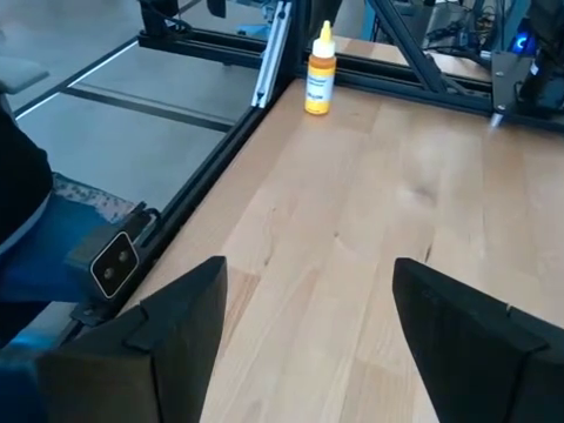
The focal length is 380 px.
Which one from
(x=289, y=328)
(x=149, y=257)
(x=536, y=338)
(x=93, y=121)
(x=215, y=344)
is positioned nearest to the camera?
(x=536, y=338)

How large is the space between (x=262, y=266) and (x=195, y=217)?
9.2 cm

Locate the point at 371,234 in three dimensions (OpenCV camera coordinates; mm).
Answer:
(89, 23, 381)

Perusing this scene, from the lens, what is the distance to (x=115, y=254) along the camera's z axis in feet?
0.984

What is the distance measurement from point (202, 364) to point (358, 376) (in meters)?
0.231

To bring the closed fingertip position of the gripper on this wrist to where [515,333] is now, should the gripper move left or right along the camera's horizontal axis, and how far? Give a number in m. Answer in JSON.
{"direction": "right", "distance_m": 0.030}

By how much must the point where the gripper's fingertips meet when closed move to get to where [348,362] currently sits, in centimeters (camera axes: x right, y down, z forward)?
(4.1, 9.6, 18.0)

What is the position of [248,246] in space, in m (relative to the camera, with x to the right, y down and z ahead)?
(-0.032, 0.033, 0.366)

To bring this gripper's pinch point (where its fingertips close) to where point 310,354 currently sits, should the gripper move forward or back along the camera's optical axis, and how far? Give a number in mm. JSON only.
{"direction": "forward", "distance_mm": 184}

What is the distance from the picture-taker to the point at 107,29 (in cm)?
283.6

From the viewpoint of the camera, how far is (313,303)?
0.324 meters

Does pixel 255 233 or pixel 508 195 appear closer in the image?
pixel 255 233

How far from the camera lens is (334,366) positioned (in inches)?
11.33

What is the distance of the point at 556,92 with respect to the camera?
49.4 centimetres

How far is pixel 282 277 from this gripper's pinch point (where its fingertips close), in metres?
0.236

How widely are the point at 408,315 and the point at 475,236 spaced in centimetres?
32.8

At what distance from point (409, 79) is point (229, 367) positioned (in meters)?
0.496

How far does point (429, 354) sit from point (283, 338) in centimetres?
22.7

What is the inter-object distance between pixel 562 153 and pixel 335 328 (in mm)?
398

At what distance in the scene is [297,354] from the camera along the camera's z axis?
293 mm

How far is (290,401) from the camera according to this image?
10.61 inches

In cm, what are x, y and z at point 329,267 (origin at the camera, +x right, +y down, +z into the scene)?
(4.4, 5.1, 35.2)

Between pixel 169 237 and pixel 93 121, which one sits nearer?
pixel 169 237

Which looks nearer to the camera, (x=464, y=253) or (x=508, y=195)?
(x=464, y=253)

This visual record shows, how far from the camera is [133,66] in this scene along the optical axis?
243.0cm

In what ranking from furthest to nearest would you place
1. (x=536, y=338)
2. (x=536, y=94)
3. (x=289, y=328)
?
(x=536, y=94)
(x=289, y=328)
(x=536, y=338)

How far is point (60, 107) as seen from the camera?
2062mm
